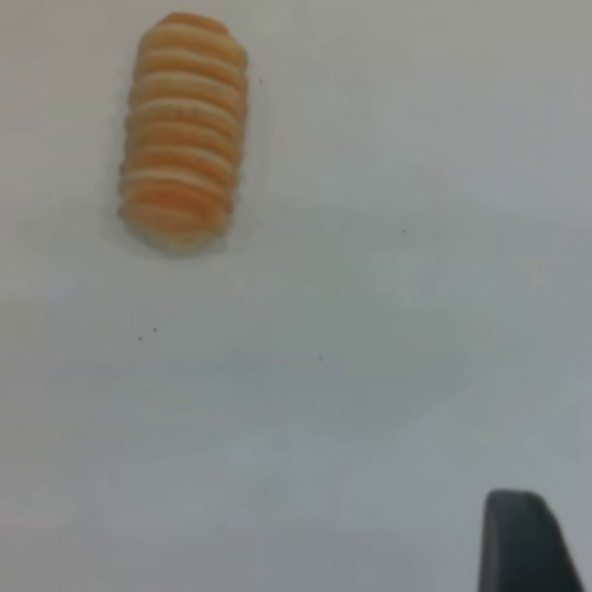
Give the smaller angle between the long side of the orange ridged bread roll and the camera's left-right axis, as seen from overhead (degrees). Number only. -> 89
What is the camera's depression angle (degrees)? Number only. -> 62
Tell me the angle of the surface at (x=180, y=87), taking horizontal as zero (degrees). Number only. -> 6
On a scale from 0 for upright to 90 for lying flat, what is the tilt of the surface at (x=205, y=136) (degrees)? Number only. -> 69
